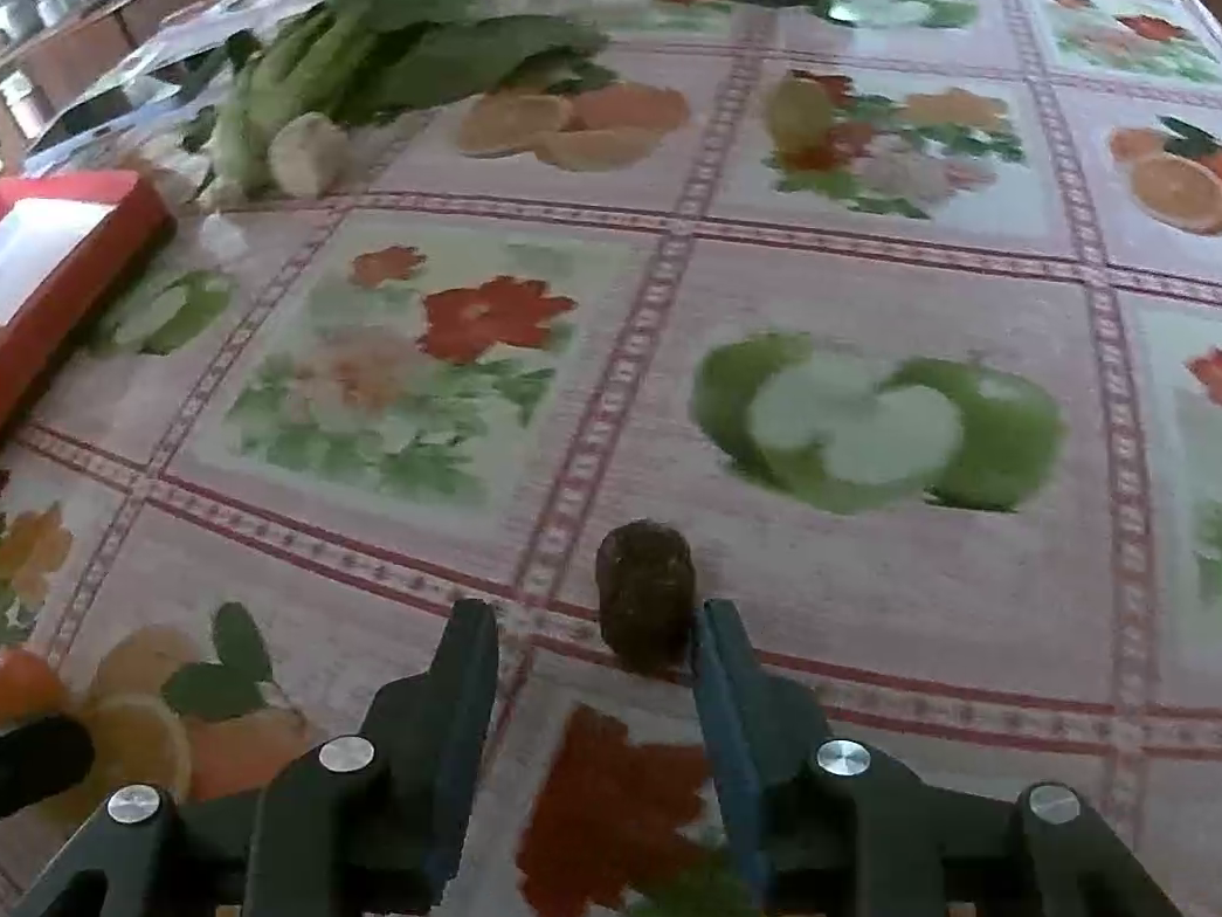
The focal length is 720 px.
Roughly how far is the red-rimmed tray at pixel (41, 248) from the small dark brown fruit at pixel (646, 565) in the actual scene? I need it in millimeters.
363 millimeters
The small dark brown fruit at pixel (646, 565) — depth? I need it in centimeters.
12.4 centimeters
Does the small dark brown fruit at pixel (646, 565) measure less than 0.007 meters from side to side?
no
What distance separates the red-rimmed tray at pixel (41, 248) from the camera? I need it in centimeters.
29.2 centimeters
